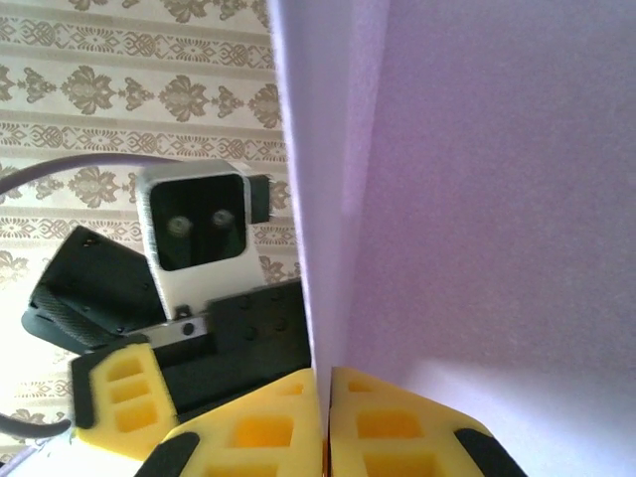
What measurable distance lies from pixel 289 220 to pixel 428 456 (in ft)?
1.987

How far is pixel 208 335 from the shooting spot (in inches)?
6.88

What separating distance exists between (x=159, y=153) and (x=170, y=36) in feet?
0.559

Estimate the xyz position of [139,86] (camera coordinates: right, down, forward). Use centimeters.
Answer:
(-26.9, -22.4, 57.0)

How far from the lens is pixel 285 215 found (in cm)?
65.3

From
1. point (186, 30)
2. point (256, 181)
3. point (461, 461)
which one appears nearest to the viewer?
point (461, 461)

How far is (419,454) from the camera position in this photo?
58 millimetres

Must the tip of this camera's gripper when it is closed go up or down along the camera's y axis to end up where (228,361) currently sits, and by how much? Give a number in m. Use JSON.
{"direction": "down", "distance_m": 0.020}

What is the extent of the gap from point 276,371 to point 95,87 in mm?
562

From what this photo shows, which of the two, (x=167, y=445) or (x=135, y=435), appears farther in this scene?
(x=135, y=435)

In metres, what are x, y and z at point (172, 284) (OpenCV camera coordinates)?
(-0.065, 0.020, 0.170)

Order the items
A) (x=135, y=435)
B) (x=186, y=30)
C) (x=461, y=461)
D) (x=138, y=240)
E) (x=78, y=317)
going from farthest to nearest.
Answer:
(x=138, y=240) → (x=186, y=30) → (x=78, y=317) → (x=135, y=435) → (x=461, y=461)

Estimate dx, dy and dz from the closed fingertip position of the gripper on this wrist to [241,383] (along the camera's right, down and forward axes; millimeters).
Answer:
(-37, 31, 84)

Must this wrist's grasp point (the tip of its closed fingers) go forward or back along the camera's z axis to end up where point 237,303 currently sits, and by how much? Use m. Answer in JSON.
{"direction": "forward", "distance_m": 0.085}

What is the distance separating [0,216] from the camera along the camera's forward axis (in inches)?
22.38

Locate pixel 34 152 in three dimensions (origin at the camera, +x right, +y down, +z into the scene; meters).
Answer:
(-0.424, -0.127, 0.567)

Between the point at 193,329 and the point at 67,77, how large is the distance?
558mm

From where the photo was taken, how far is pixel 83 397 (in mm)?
120

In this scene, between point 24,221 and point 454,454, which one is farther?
point 24,221

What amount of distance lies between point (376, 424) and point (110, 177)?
631 millimetres

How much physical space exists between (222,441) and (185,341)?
120mm

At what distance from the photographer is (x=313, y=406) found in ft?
0.231

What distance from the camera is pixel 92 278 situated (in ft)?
0.709

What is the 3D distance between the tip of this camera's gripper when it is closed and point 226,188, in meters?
0.101

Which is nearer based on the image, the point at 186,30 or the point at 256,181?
the point at 256,181

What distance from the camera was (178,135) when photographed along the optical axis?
59.5cm

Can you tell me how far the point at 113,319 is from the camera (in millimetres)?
218
